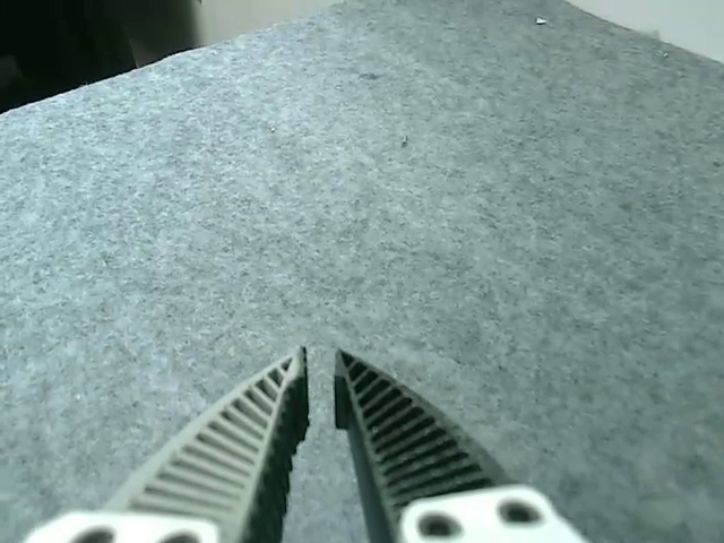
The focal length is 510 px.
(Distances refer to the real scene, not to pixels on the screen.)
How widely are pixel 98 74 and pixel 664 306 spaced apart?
103.0 centimetres

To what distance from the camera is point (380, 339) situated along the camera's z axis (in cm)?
21.6

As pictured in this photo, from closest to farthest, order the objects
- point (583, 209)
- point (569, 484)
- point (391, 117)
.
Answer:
point (569, 484) < point (583, 209) < point (391, 117)

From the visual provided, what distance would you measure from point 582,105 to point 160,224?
10.54 inches

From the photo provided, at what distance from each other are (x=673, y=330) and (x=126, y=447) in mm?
224

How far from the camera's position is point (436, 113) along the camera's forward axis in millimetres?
323

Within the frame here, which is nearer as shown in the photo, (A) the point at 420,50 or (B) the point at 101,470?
(B) the point at 101,470

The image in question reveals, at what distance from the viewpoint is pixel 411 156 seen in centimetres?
29.5

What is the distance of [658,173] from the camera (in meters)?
0.287

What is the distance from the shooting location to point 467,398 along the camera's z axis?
0.198m

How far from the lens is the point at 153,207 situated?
0.272 metres

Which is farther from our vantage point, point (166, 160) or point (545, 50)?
point (545, 50)

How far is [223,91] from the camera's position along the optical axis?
345 millimetres

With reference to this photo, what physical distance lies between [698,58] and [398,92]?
22.9cm

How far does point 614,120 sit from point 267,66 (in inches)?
9.29

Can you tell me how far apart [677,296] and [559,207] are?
70 mm

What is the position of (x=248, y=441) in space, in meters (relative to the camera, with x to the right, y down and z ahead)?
(-0.021, 0.031, 0.096)

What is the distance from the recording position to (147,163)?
29.6cm

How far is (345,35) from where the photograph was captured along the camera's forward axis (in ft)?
1.292

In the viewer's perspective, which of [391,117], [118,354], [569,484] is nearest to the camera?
[569,484]

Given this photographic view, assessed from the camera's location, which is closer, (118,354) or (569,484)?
(569,484)

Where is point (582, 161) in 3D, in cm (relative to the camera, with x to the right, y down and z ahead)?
(12.7, -6.4, 29.3)

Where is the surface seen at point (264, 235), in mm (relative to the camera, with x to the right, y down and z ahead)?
(-48, -19, 255)
